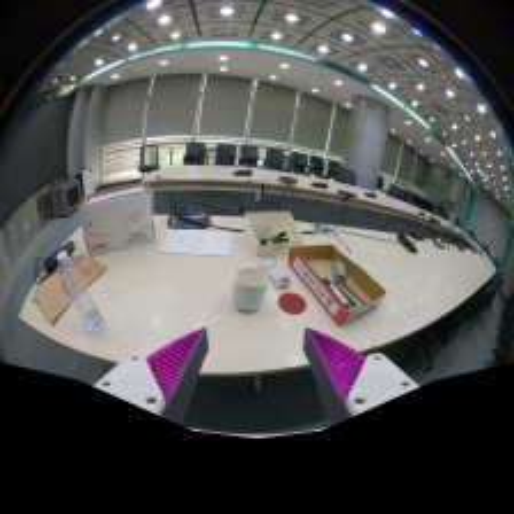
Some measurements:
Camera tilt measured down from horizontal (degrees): 33
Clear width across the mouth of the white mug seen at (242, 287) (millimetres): 74
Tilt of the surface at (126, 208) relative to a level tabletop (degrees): 89
